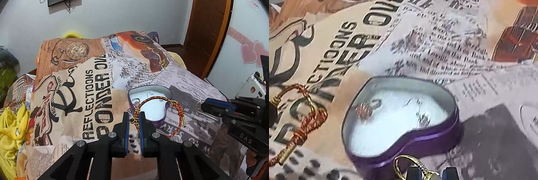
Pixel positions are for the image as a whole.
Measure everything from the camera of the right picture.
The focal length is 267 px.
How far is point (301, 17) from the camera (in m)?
0.516
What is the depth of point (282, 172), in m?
0.207
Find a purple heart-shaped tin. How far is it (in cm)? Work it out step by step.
Position in the image: (405, 123)
Edges: (344, 149), (450, 93)
Size in the image = √((450 - 344)² + (149 - 93)²) = 120 px
Actual size ≈ 10.0 cm
Distance = focal length · actual size / size in the image = 267 · 10.0 / 120 = 22.2 cm
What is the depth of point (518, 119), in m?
0.233
